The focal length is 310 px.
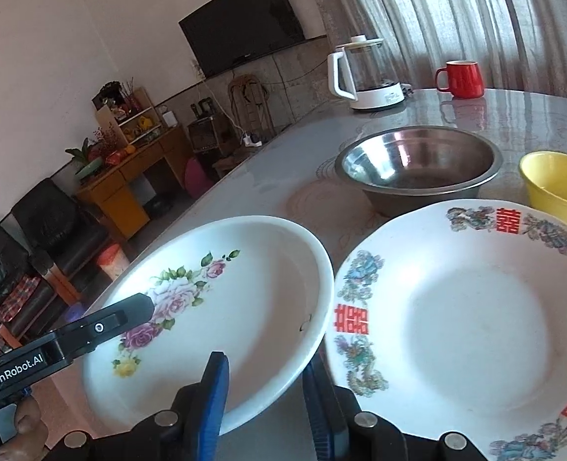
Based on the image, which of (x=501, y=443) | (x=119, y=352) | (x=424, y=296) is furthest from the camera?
(x=424, y=296)

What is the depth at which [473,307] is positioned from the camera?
0.553ft

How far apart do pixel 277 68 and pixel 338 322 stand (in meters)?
2.25

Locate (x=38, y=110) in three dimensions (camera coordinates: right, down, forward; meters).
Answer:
(-2.238, -1.259, 2.026)

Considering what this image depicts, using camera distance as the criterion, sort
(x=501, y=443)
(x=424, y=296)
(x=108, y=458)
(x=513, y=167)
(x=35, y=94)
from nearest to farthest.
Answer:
(x=108, y=458) < (x=501, y=443) < (x=424, y=296) < (x=513, y=167) < (x=35, y=94)

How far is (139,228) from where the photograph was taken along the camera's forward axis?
256.8 cm

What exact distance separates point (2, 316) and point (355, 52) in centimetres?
261.3

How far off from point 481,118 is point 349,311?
0.51 m

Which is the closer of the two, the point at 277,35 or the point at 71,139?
the point at 277,35

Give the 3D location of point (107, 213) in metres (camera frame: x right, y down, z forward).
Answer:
(-1.479, -0.196, 2.293)

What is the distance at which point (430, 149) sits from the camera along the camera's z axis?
1.030 feet

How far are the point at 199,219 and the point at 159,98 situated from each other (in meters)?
2.85

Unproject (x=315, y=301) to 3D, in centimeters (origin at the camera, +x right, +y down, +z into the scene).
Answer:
(1.4, 3.0, 12.6)

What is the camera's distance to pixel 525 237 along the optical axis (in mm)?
169

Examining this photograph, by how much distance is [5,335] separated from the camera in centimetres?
143.4

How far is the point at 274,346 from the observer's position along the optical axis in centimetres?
13.4

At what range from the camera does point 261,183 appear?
18.89 inches

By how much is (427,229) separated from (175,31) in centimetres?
278.1

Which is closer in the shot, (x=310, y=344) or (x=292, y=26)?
(x=310, y=344)

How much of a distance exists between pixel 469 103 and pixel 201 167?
2475 millimetres

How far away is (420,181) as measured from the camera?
0.32 metres

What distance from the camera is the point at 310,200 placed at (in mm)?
376

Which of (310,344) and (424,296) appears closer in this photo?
(310,344)
